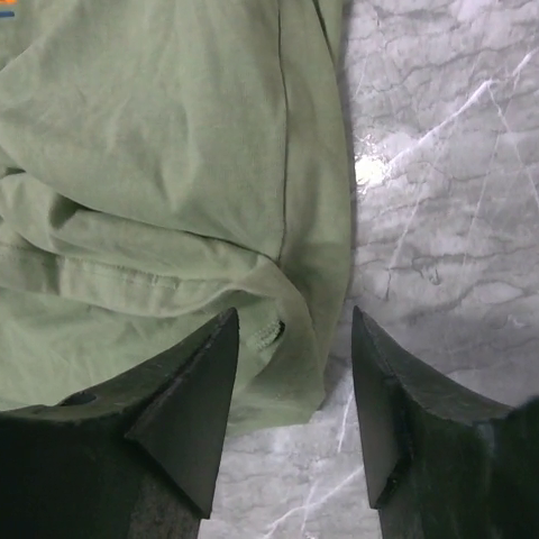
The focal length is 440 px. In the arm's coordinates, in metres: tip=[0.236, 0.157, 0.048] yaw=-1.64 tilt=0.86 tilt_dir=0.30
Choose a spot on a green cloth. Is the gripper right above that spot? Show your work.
Green cloth: at (144, 154)
Where the gripper would land: (327, 306)
Gap right in the image: about -0.062 m
Gap up in the image: about 0.060 m
Image right, in the arm's axes = (cos(yaw), sin(yaw)) = (cos(-1.64), sin(-1.64)) = (-0.069, -0.998)
Image up, in the arm's axes = (-sin(yaw), cos(yaw)) = (0.998, -0.069)
Move = gap right * image right + gap up * image up = -0.062 * (-0.069, -0.998) + 0.060 * (0.998, -0.069) = (0.064, 0.058) m
Target = tip + move = (0.236, 0.157) + (0.064, 0.058) = (0.300, 0.215) m
Length of the move = sqrt(0.064^2 + 0.058^2) = 0.086 m
Lined up (within 0.02 m)? 0.086 >= 0.02, so no
